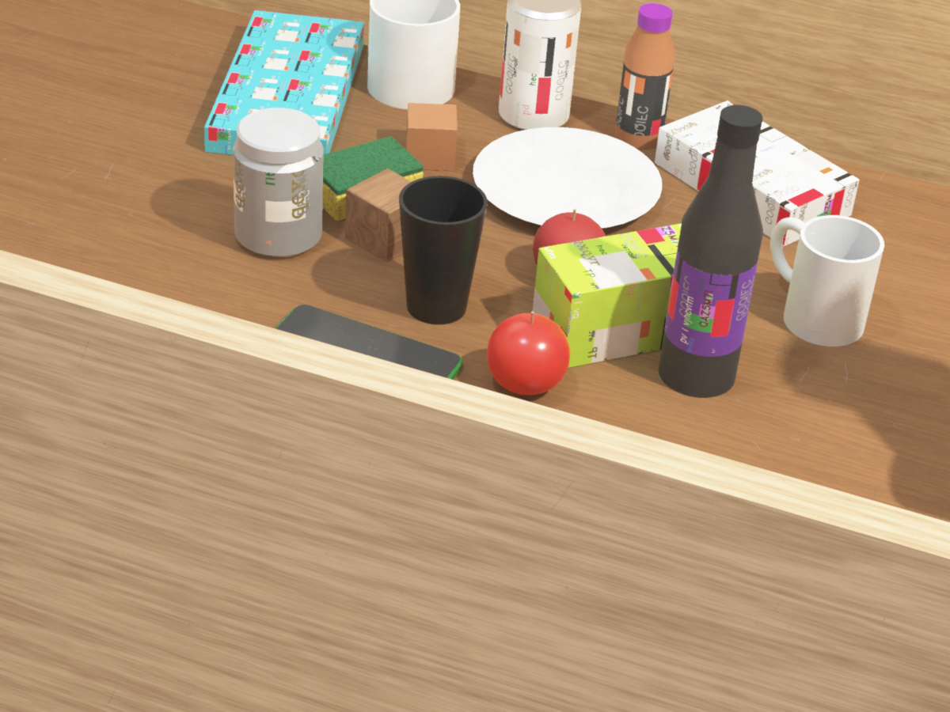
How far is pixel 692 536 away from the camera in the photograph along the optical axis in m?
0.73

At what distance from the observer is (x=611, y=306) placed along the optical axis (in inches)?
56.42

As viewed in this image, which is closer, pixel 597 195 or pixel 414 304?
pixel 414 304

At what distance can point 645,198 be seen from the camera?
1.63 m

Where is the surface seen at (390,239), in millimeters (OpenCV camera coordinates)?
(-69, -96, 1541)

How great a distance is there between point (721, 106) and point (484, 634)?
1.00 meters

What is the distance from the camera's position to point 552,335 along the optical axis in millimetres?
1398

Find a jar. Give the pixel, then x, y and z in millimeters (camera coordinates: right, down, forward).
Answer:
[278,182], at (-156, -138, 1496)

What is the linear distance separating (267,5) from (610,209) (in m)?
0.71

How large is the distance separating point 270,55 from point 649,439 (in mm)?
1104

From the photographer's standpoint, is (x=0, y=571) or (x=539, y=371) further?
(x=539, y=371)

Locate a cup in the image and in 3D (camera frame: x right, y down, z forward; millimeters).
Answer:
(440,245), at (-26, -84, 1433)

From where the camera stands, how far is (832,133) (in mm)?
2012

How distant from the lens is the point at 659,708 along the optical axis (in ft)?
2.59

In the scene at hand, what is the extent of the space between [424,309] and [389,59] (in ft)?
1.12

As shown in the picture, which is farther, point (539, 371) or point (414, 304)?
point (414, 304)

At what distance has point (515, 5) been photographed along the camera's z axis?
5.474 ft

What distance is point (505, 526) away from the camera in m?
0.76

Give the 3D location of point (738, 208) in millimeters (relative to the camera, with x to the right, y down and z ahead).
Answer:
(188, -105, 1344)
